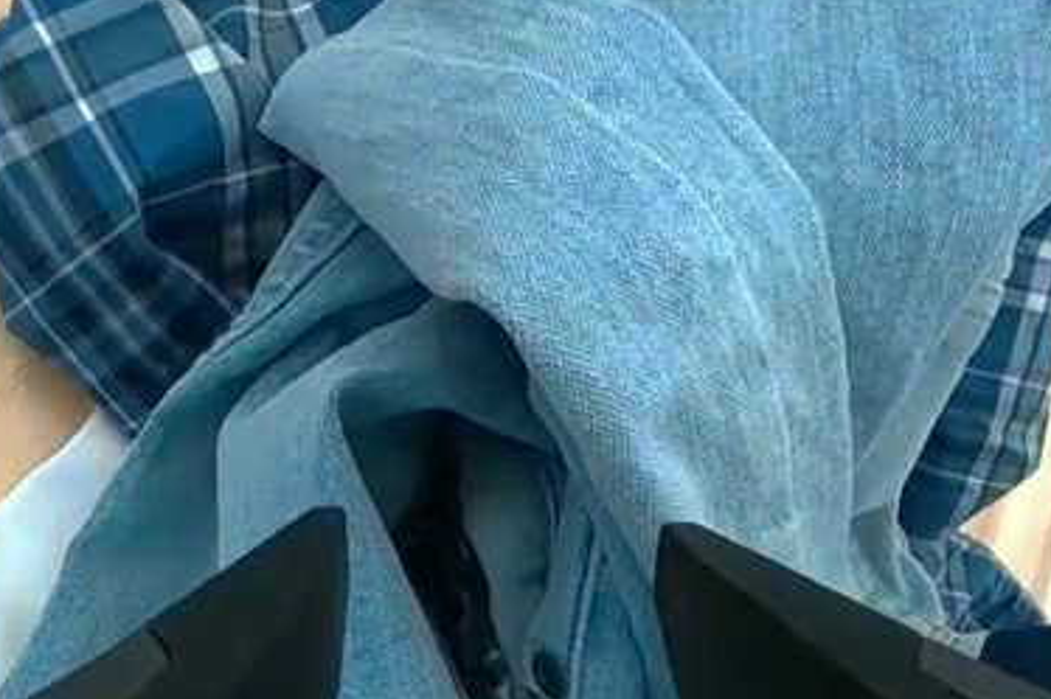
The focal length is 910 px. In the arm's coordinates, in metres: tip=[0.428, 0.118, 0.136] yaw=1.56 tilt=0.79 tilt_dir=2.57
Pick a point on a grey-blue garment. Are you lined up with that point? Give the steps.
Grey-blue garment: pixel (512, 259)
Spot straight below the gripper: (181, 640)
Gap right in the image ≈ 0.011 m
Gap up in the image ≈ 0.050 m
Image right, in the arm's axes = (cos(yaw), sin(yaw)) = (cos(1.56), sin(1.56)) = (0.011, 1.000)
Image up, in the arm's axes = (-sin(yaw), cos(yaw)) = (-1.000, 0.011)
Move = gap right × image right + gap up × image up = 0.011 × (0.011, 1.000) + 0.050 × (-1.000, 0.011) = (-0.050, 0.012) m
New position = tip + move = (0.428, 0.118) + (-0.050, 0.012) = (0.378, 0.130) m
Distance to move = √((-0.050)² + 0.012²) = 0.051 m
Lined up (within 0.02 m)? 0.051 ≥ 0.02, so no
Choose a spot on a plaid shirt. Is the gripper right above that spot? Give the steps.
Plaid shirt: pixel (144, 197)
Spot straight below the gripper: (181, 640)
Gap right in the image ≈ -0.030 m
Gap up in the image ≈ 0.089 m
Image right, in the arm's axes = (cos(yaw), sin(yaw)) = (cos(1.56), sin(1.56)) = (0.011, 1.000)
Image up, in the arm's axes = (-sin(yaw), cos(yaw)) = (-1.000, 0.011)
Move = gap right × image right + gap up × image up = -0.030 × (0.011, 1.000) + 0.089 × (-1.000, 0.011) = (-0.089, -0.029) m
New position = tip + move = (0.428, 0.118) + (-0.089, -0.029) = (0.339, 0.089) m
Distance to move = √((-0.089)² + (-0.029)²) = 0.094 m
Lined up (within 0.02 m)? 0.094 ≥ 0.02, so no
